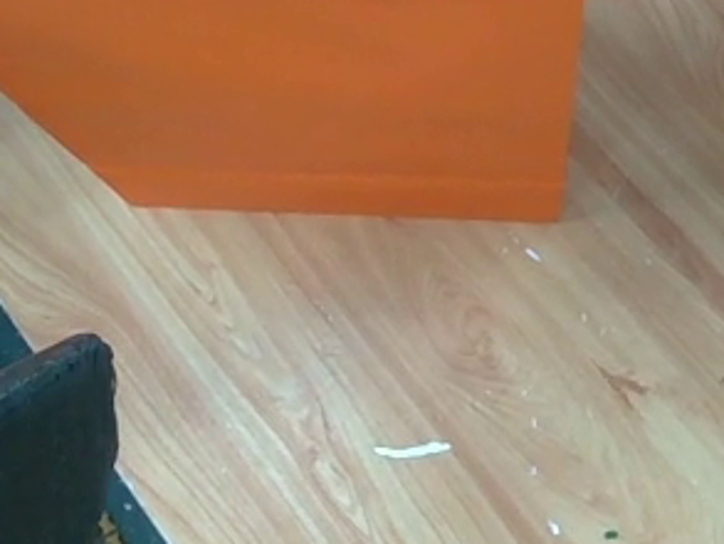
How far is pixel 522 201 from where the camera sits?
47.3 cm

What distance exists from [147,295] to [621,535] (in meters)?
0.248

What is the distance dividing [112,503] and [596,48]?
32.2cm

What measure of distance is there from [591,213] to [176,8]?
0.821 feet

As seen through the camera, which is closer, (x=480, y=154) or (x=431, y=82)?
(x=431, y=82)

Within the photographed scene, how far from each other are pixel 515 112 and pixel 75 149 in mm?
193

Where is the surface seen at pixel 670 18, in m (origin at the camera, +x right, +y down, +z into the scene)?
(0.158, -0.129, 0.523)

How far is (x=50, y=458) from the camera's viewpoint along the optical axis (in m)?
0.131

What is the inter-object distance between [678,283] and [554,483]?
11.0cm

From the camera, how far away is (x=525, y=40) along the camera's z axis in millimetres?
318

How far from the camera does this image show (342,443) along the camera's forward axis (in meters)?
0.491

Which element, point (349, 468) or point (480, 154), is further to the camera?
point (349, 468)

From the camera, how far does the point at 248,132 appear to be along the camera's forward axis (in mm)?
420

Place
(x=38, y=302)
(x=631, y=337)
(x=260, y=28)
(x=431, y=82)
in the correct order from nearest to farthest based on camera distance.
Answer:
(x=260, y=28)
(x=431, y=82)
(x=631, y=337)
(x=38, y=302)

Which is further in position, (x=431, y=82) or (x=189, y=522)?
(x=189, y=522)

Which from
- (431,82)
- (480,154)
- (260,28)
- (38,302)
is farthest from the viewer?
(38,302)

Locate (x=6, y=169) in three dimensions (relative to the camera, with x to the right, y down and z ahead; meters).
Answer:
(-0.176, -0.052, 0.550)

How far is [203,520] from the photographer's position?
490mm

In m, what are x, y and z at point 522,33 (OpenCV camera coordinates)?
(0.049, -0.072, 0.314)

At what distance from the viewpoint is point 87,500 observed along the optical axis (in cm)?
14.4

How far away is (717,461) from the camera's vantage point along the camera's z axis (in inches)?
18.28

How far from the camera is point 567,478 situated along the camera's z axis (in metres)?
0.472

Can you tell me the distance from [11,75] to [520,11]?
0.190 m
